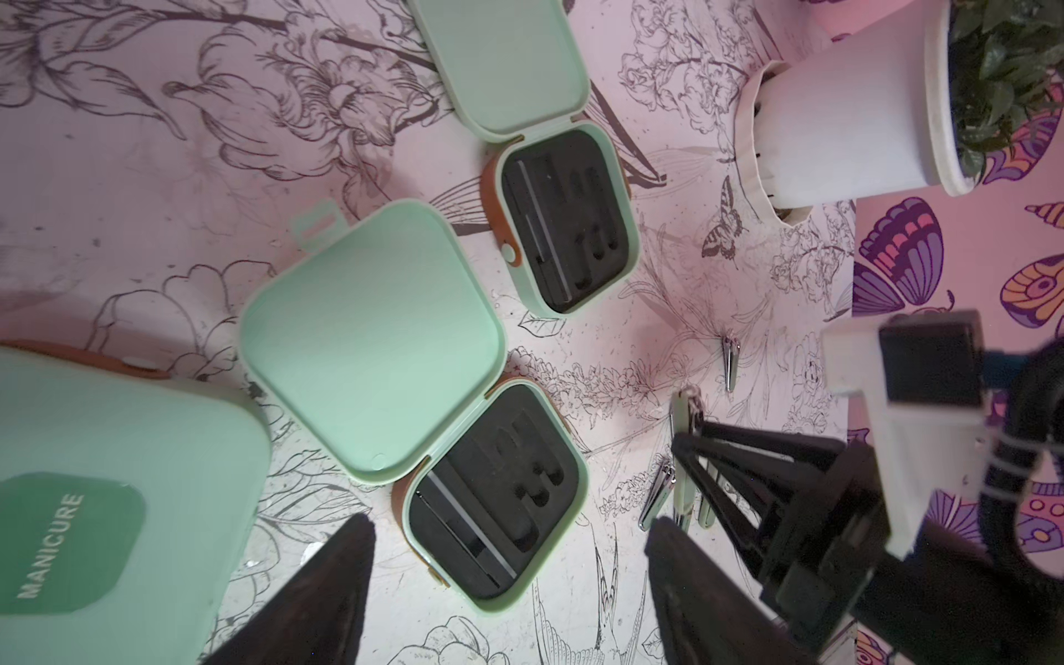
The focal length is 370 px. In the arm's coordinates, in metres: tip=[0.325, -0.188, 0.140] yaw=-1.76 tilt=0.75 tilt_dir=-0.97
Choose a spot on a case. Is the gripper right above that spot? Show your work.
Case: at (374, 340)
Going straight down, the gripper lands at: (394, 442)
Gap right in the image ≈ -0.011 m
Gap up in the image ≈ 0.048 m
Image right, in the arm's axes = (cos(yaw), sin(yaw)) = (cos(-1.76), sin(-1.76)) = (-0.188, -0.982)
Image up, in the arm's axes = (-sin(yaw), cos(yaw)) = (0.982, -0.188)
Move = gap right * image right + gap up * image up = -0.011 * (-0.188, -0.982) + 0.048 * (0.982, -0.188) = (0.049, 0.002) m
Target = tip + move = (0.325, -0.188) + (0.049, 0.002) = (0.374, -0.186) m
Distance to move = sqrt(0.049^2 + 0.002^2) = 0.049 m
Lined up (within 0.02 m)? 0.049 >= 0.02, so no
